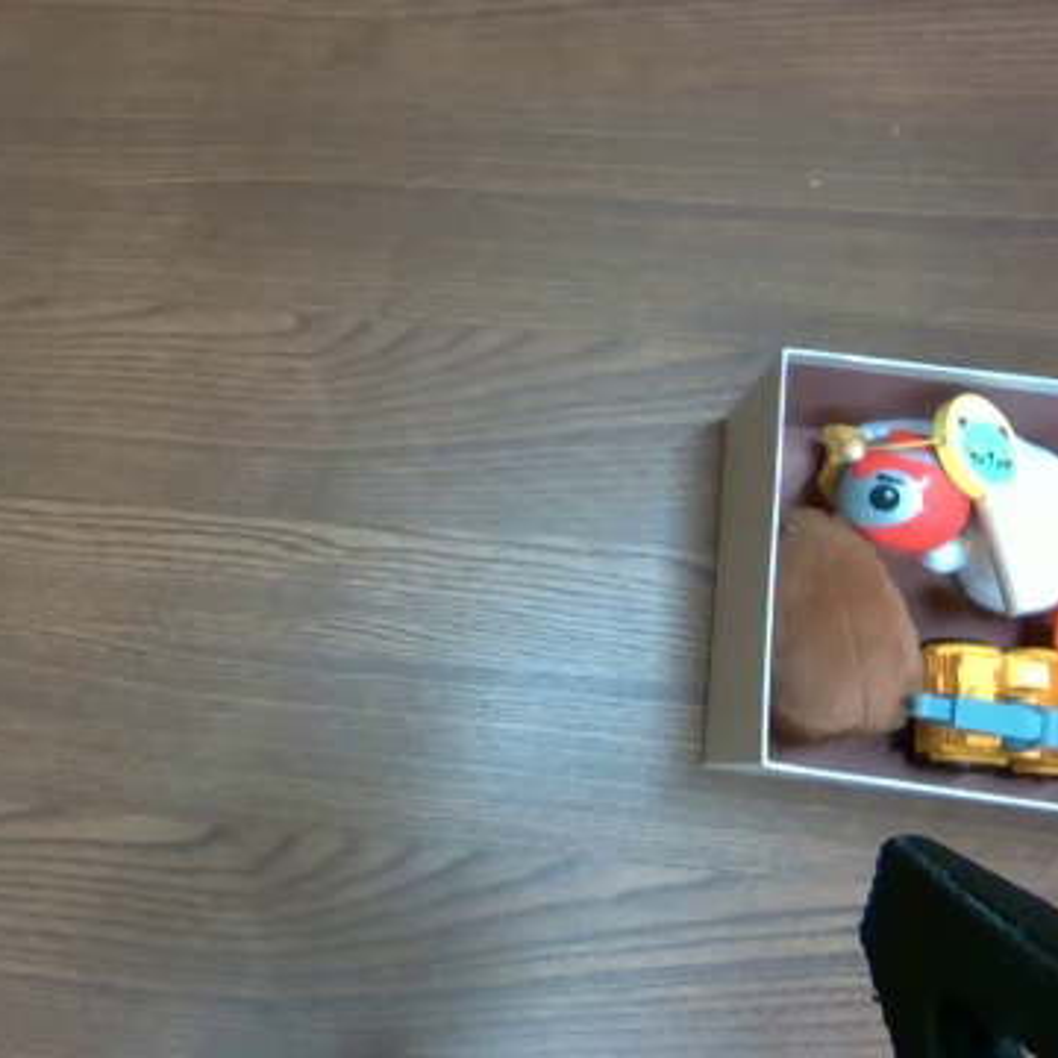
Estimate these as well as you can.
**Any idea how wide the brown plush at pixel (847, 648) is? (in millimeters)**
59

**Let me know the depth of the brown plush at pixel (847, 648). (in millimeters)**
414

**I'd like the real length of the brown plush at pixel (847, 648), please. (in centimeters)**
9.2

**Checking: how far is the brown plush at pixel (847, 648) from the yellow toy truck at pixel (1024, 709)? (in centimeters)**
7.7

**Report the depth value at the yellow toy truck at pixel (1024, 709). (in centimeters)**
40.5

